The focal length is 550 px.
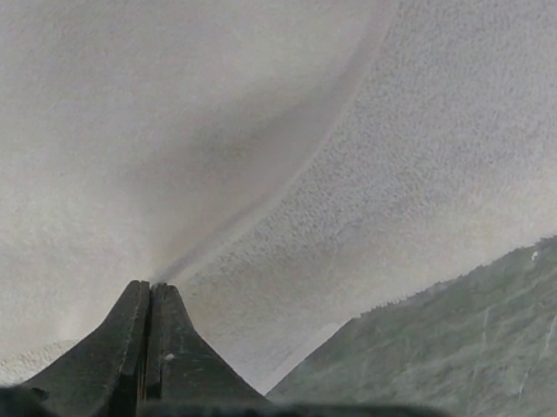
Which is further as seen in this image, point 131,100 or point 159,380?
point 131,100

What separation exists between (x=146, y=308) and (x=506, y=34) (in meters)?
0.128

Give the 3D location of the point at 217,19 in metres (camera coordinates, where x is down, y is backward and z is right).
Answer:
(-0.050, -0.146, -0.016)

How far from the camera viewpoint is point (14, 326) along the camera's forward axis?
0.177 metres

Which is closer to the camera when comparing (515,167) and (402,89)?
(402,89)

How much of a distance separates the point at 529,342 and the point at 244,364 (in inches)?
4.75

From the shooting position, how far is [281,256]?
0.620 ft

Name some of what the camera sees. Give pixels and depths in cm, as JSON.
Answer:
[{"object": "towel", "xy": [150, 112], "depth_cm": 15.3}]

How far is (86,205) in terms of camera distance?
0.532 ft

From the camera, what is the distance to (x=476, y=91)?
0.175 meters

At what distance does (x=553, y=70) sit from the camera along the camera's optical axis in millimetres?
179

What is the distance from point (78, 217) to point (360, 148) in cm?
9.0

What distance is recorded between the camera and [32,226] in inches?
6.31

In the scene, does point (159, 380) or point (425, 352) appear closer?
point (159, 380)

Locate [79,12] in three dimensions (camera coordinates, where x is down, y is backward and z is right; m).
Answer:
(-0.051, -0.136, -0.051)

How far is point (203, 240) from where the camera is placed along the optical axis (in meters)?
0.178

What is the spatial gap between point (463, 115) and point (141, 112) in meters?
0.097

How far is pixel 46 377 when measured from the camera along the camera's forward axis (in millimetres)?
78
